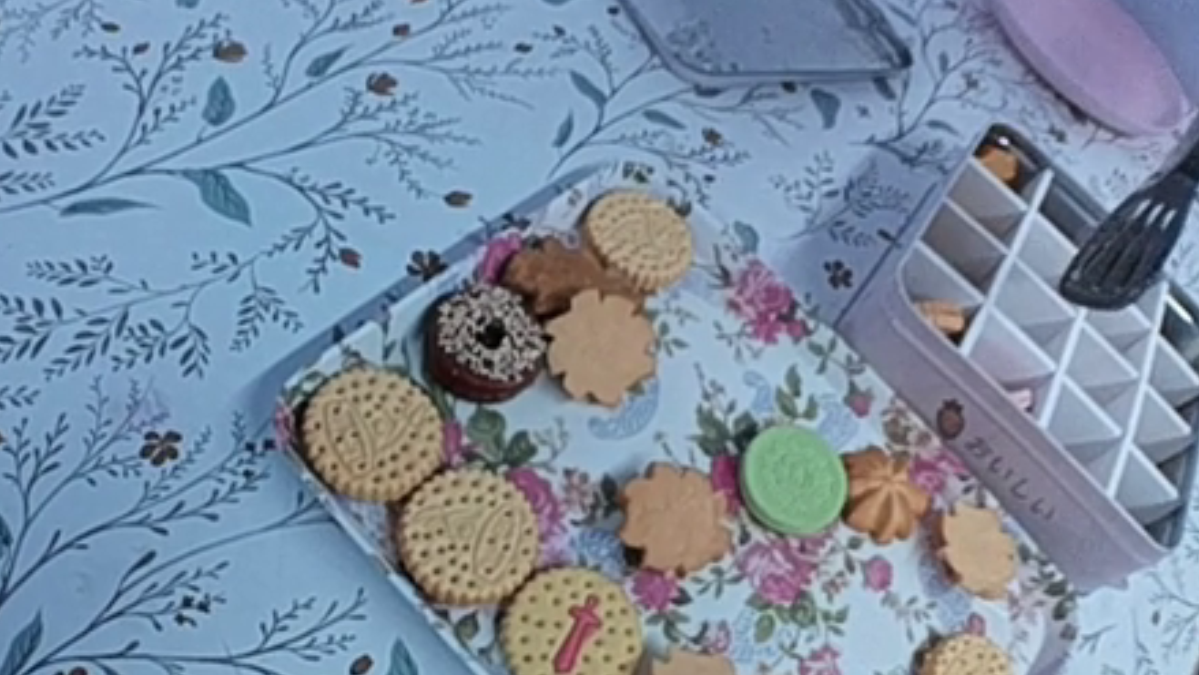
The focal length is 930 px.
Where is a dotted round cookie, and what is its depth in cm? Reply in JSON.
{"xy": [468, 528], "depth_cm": 30.8}
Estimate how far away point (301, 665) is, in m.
0.289
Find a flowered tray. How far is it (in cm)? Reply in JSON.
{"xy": [831, 613], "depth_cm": 33.2}
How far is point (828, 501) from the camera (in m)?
0.347
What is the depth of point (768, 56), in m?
0.490
